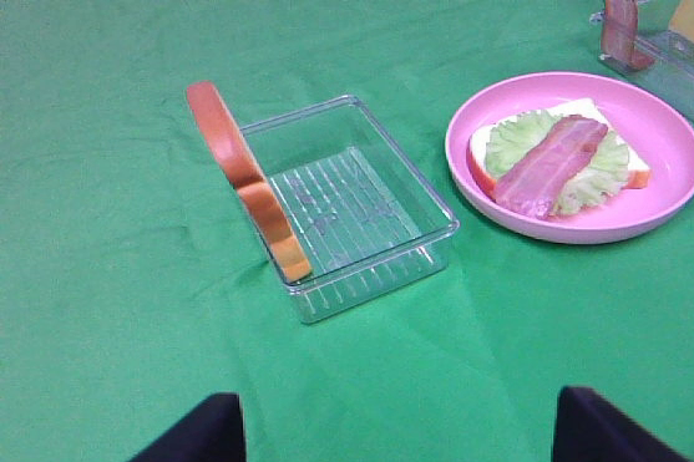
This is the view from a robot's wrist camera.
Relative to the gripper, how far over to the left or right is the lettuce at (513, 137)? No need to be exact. Right: 105 mm.
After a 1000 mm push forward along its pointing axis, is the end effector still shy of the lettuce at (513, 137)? No.
